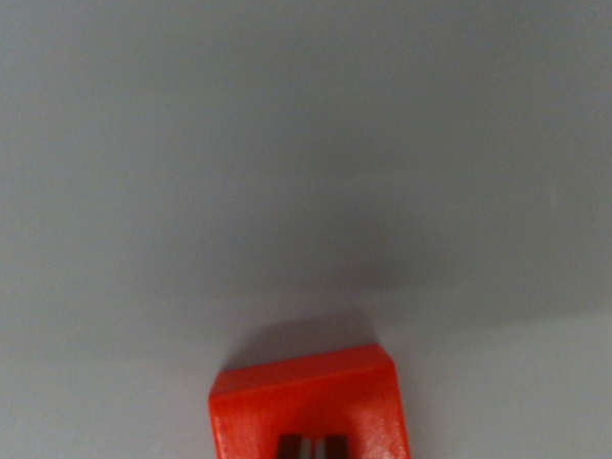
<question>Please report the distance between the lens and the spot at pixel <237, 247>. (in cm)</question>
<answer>It's about 16.3cm away.</answer>
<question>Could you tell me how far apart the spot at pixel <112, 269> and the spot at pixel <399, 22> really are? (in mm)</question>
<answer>My estimate is 96mm.</answer>
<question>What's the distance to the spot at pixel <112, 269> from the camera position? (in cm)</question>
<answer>Around 16.1cm.</answer>
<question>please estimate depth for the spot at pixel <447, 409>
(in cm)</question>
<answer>Its depth is about 16.9cm.</answer>
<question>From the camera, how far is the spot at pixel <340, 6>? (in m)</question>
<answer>It's about 0.161m away.</answer>
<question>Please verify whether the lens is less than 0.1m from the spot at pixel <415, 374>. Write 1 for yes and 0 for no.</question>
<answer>0</answer>
